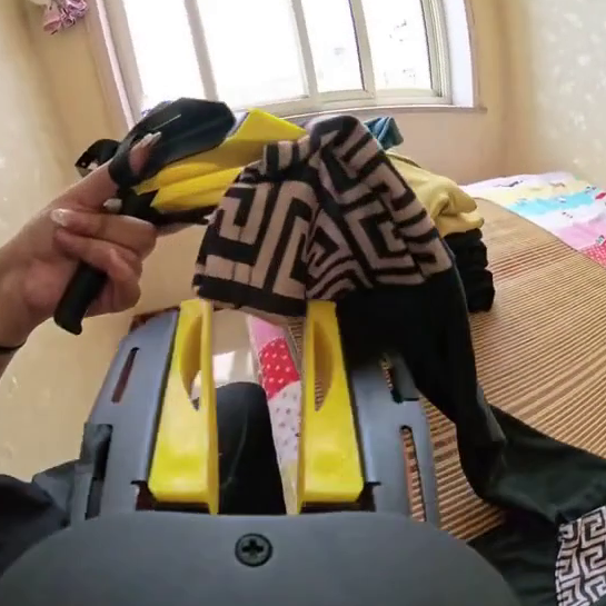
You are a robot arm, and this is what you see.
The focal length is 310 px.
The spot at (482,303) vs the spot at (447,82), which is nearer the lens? the spot at (482,303)
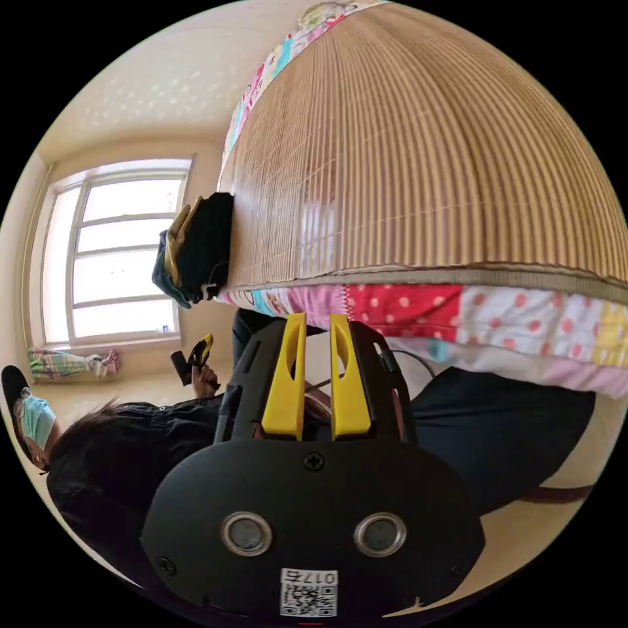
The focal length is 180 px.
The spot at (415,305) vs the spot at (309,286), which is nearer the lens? the spot at (415,305)
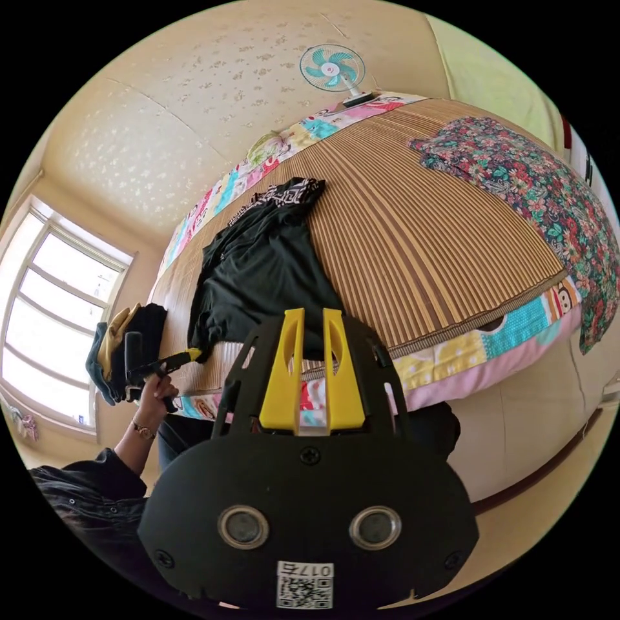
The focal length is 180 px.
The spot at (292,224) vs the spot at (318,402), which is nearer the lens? the spot at (318,402)
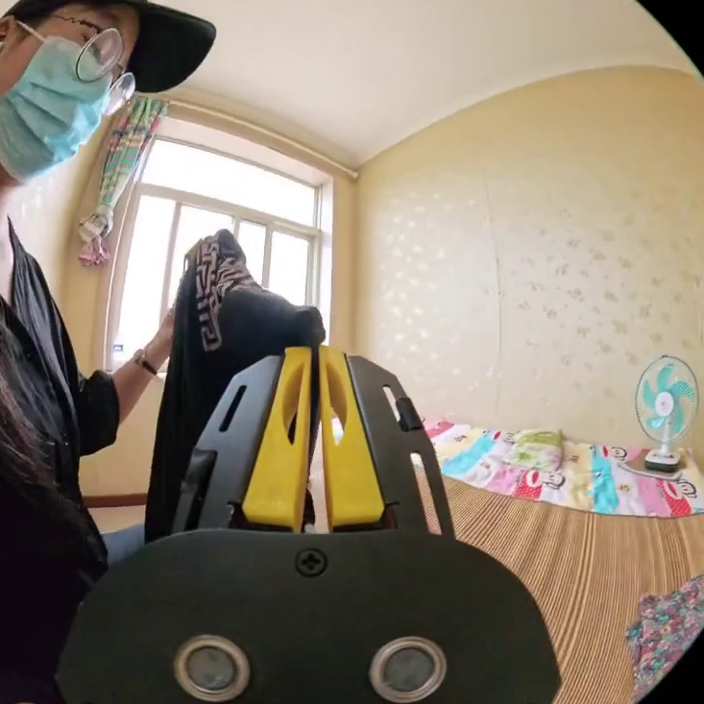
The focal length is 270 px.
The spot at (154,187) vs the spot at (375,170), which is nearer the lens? the spot at (154,187)
